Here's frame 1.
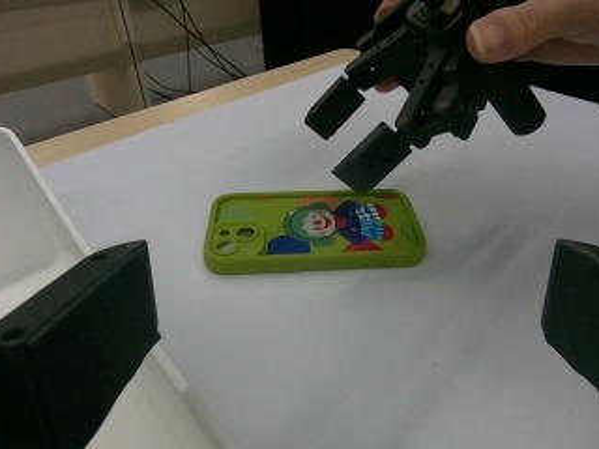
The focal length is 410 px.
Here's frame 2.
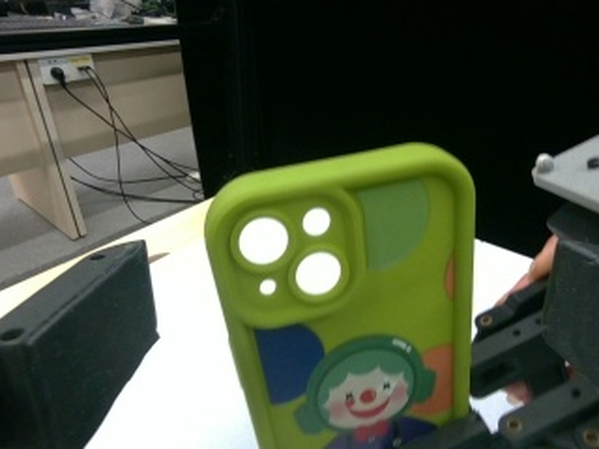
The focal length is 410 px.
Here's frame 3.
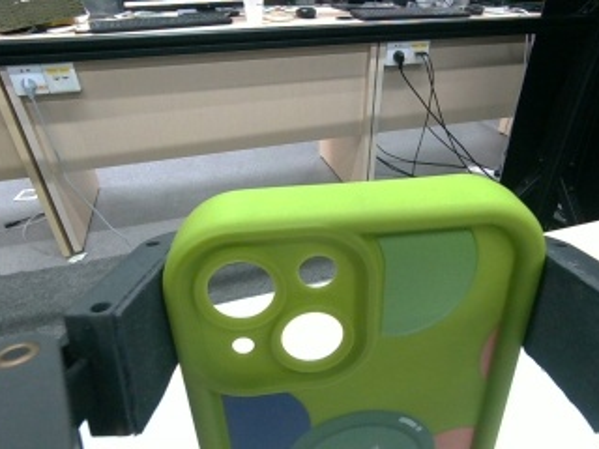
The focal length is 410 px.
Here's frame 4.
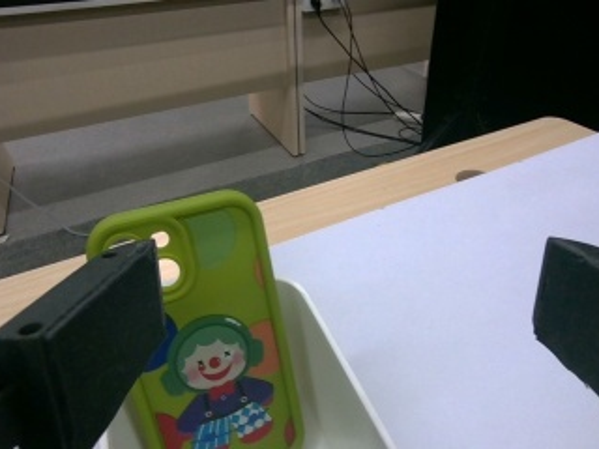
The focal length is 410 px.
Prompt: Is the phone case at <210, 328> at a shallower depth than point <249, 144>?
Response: Yes

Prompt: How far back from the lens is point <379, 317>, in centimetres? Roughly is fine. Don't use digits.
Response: Thirty-one centimetres

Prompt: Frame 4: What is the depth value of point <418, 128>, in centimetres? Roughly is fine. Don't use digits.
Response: Two hundred centimetres

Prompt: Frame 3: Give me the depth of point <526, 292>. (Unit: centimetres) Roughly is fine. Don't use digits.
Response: Eight centimetres

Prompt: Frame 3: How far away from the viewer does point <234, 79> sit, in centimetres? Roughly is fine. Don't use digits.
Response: One hundred forty-three centimetres

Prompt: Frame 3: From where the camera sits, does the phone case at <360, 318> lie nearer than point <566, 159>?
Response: Yes

